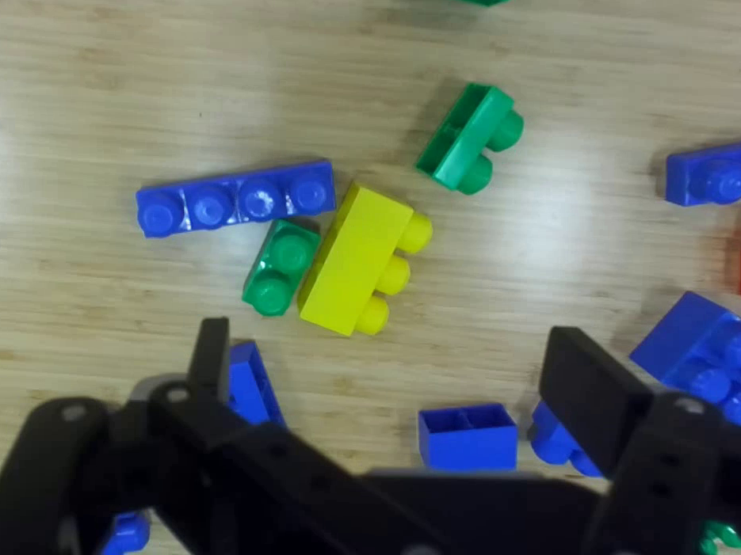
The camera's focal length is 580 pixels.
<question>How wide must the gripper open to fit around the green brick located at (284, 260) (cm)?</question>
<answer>3.3 centimetres.</answer>
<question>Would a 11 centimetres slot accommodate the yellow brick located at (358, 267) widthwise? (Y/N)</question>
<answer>Y.</answer>
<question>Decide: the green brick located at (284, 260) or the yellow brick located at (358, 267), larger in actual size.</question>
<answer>The yellow brick.</answer>
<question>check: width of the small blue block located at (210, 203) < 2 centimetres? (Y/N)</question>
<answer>N.</answer>
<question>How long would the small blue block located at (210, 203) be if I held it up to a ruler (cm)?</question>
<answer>12.4 centimetres.</answer>
